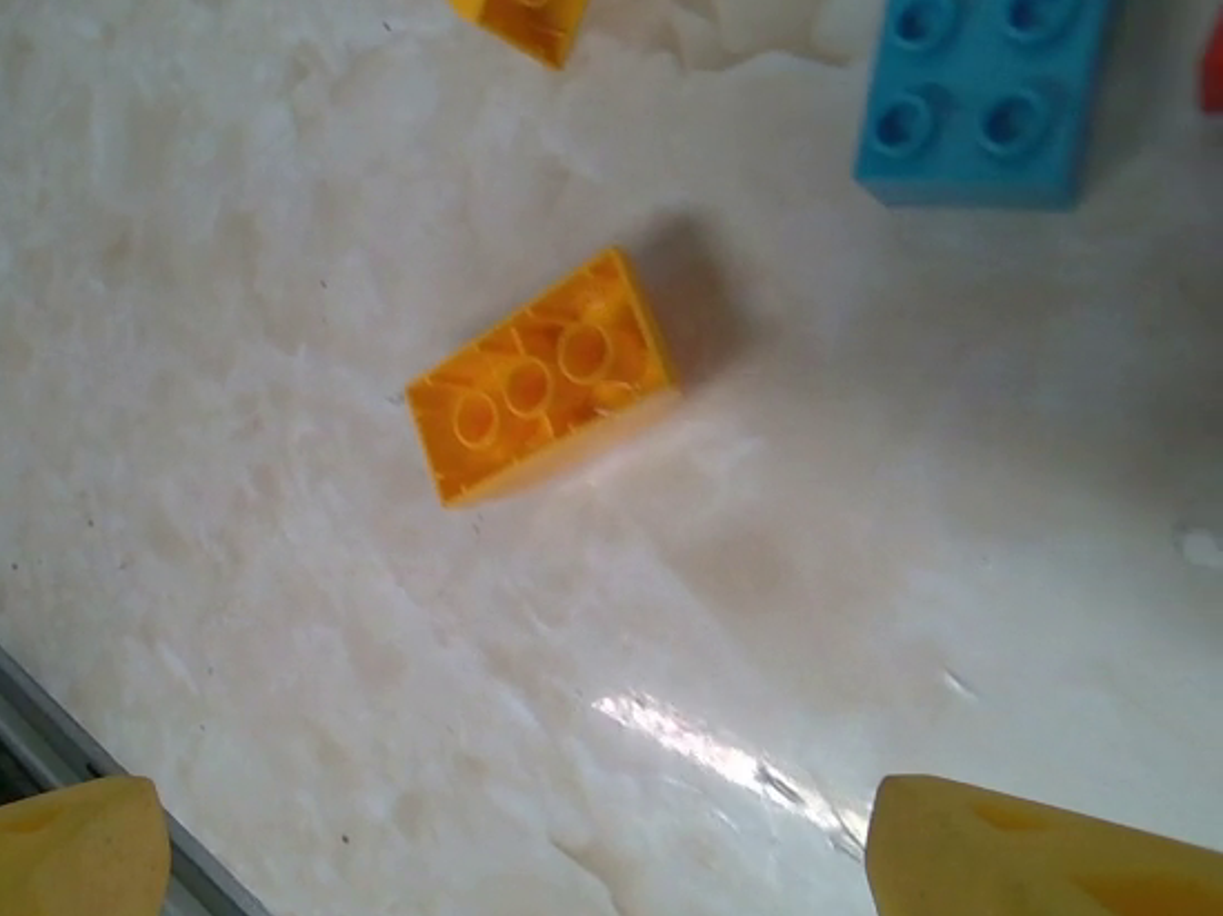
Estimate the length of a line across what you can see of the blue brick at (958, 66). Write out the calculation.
Actual size ≈ 3.3 cm
Opposite edges: (878, 50), (1094, 93)
Size in pixels = sqrt((1094 - 878)^2 + (93 - 50)^2) = 220 px
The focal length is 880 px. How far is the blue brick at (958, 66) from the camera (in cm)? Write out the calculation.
Depth = focal length * actual size / size in pixels = 880 * 3.3 / 220 = 13.2 cm
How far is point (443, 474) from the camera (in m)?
0.202
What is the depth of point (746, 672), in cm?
18.1
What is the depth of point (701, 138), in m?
0.184
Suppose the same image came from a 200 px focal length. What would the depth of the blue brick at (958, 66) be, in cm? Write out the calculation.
Depth = focal length * actual size / size in pixels = 200 * 3.3 / 220 = 3.0 cm
